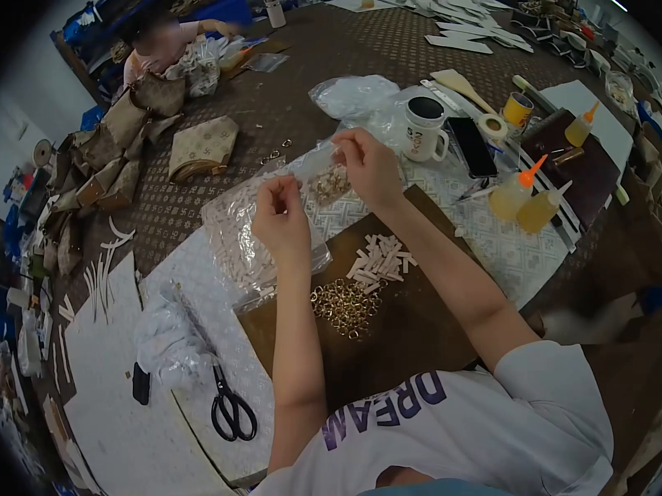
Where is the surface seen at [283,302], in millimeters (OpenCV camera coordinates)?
(-65, 74, 339)

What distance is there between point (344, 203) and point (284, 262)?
0.24 meters

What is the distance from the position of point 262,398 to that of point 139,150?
2.979 ft

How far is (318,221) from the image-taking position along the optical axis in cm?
51.9

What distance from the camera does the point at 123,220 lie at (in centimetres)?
63.0

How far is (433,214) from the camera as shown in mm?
476

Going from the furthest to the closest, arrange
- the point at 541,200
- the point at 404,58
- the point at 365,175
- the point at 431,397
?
the point at 404,58
the point at 541,200
the point at 365,175
the point at 431,397

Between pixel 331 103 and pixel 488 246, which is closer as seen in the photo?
pixel 488 246

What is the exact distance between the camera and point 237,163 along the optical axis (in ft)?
2.02

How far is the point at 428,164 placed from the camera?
0.53 m

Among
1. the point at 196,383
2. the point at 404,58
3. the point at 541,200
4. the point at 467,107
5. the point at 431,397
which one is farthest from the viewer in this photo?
the point at 404,58

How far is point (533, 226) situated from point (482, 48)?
0.90 m

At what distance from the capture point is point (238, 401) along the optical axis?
16.11 inches

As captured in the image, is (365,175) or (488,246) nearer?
(365,175)

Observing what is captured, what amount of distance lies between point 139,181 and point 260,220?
722mm

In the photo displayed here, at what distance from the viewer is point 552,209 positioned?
37.2cm

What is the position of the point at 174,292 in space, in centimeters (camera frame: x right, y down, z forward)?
(-36.1, 9.9, 50.0)

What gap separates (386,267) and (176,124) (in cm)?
91.8

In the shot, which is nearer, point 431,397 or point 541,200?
point 431,397

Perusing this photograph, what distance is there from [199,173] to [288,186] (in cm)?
44.8

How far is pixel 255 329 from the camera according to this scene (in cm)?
44.7

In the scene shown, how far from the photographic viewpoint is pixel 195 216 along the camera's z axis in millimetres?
580

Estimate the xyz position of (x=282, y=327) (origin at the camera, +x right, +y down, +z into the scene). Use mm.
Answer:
(-69, 111, 342)
